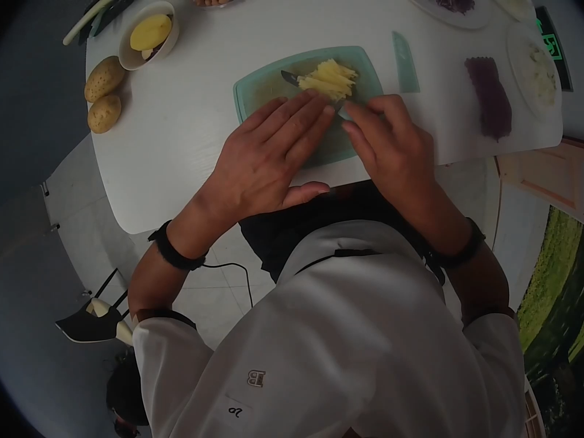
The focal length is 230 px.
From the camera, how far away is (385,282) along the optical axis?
0.242m

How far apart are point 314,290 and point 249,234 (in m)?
0.315

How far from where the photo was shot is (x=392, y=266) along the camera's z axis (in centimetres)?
26.3

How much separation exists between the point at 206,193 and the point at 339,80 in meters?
0.200

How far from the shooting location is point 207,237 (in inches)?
9.75

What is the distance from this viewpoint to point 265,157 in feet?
0.679

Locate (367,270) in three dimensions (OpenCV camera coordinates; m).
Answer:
(0.092, 0.064, 0.262)

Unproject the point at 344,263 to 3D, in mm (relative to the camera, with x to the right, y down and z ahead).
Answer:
(67, 58, 282)

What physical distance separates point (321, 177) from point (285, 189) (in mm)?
74

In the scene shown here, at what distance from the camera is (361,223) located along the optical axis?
0.385 m

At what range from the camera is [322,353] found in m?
0.185

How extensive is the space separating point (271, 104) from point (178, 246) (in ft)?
0.622

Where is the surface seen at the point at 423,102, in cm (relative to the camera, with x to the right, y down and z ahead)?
(17.2, -15.2, 22.9)

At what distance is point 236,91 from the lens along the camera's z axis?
258 mm

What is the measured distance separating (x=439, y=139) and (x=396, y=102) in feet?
0.413

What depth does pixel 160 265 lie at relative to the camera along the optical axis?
9.53 inches

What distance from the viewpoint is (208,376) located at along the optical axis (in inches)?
7.60
